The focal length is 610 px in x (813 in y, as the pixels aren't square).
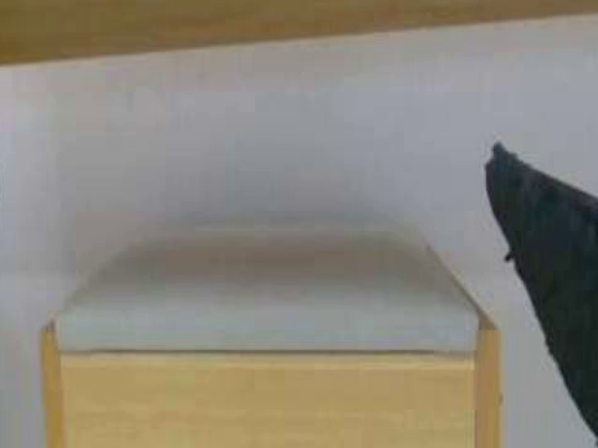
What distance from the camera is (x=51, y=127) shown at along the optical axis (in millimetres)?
729

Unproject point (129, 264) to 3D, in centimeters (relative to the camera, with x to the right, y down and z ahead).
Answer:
(-16.0, 2.9, 55.5)

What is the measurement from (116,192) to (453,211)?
394mm

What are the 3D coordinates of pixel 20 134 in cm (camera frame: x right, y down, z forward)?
(-35.9, -8.6, 73.4)

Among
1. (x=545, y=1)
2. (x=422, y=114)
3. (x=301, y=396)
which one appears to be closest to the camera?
(x=301, y=396)

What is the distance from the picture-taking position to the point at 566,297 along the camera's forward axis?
11.2 centimetres

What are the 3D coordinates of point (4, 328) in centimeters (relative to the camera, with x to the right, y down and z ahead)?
(-39.5, 10.7, 76.7)

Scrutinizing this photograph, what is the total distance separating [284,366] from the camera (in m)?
0.46

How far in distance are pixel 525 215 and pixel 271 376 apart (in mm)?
356

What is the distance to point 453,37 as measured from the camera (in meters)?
0.68

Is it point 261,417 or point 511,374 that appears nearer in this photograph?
point 261,417

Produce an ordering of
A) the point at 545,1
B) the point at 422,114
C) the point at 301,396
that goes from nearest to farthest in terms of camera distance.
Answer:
the point at 301,396 < the point at 545,1 < the point at 422,114

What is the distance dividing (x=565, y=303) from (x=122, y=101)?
2.203ft

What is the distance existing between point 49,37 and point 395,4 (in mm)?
362

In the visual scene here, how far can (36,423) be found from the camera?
78.0 centimetres

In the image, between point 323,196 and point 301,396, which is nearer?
point 301,396

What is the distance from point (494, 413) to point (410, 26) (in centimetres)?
28.5

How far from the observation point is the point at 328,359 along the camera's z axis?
45.7 centimetres

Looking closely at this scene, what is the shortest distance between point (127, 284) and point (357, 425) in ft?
0.67

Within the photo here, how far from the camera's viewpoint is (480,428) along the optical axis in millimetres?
460

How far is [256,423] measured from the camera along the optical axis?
0.47m

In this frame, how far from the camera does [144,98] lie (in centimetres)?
71.6

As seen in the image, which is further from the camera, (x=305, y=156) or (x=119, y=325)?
(x=305, y=156)
